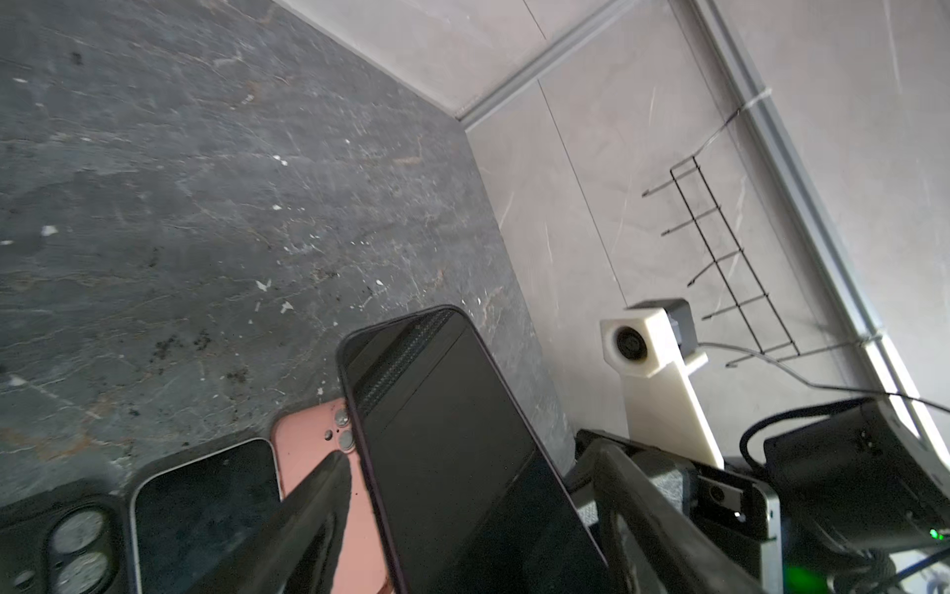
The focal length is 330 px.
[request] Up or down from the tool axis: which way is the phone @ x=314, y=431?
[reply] Down.
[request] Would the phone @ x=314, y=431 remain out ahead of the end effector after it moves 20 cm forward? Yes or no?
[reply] No.
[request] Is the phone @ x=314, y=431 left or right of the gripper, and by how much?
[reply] Left: 0.124 m.
